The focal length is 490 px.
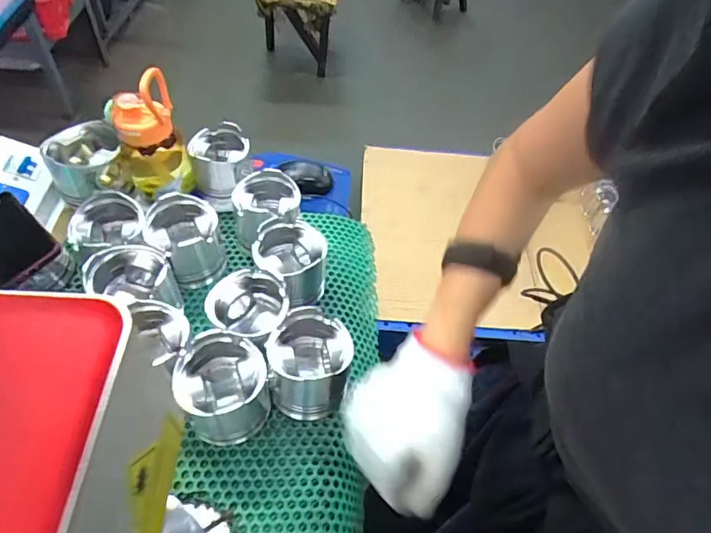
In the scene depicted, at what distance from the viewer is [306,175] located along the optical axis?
825mm

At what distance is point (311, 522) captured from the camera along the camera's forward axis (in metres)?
0.498

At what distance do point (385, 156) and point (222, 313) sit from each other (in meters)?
1.323

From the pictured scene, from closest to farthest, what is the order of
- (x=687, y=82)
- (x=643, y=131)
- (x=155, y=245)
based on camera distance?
(x=687, y=82) → (x=643, y=131) → (x=155, y=245)

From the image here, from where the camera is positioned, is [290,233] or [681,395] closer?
[681,395]

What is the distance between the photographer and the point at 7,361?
160mm

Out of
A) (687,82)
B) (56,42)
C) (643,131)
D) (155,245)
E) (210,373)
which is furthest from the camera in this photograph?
(56,42)

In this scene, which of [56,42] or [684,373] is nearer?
[684,373]

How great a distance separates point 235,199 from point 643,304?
0.561 metres

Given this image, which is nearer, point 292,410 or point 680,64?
point 680,64

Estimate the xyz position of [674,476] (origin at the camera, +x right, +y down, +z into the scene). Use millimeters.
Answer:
(141, 93, 216)

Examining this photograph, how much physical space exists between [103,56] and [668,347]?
2.618 m

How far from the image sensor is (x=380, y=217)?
1.748m

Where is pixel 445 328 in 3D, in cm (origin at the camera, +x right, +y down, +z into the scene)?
(7.6, 5.2, 41.6)

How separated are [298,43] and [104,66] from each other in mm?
926

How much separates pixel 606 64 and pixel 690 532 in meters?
0.229

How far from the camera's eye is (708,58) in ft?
0.633

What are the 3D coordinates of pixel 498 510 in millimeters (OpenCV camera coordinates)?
(131, 225, 451)

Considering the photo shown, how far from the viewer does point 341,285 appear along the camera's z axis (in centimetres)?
70.3

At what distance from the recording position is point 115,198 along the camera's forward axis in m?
0.643

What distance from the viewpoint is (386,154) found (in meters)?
1.811

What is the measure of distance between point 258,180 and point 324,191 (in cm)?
15.0

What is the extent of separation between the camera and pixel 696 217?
0.200m
